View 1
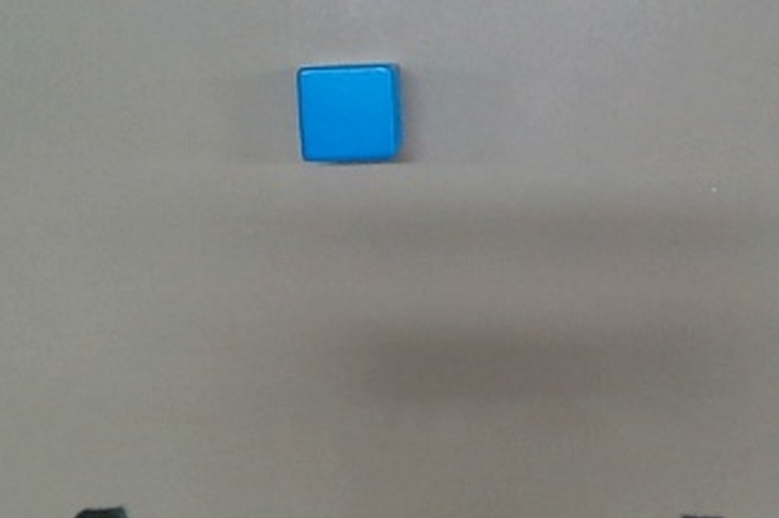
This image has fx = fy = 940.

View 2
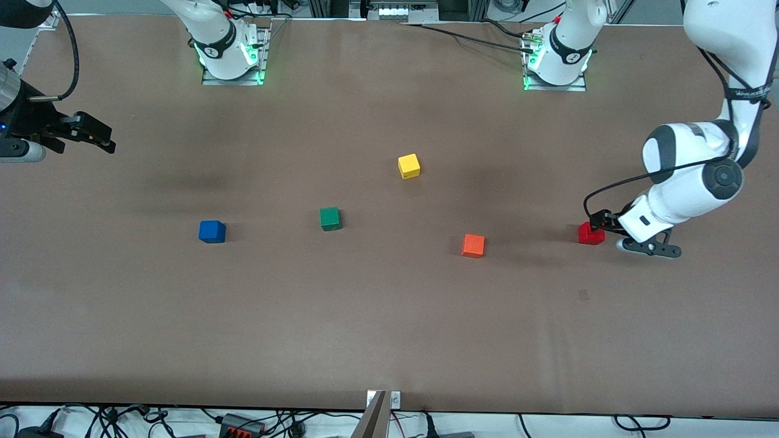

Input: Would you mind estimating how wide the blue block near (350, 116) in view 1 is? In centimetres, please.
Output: 5.7 centimeters
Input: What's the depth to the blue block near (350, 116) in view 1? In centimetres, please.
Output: 49.6 centimeters
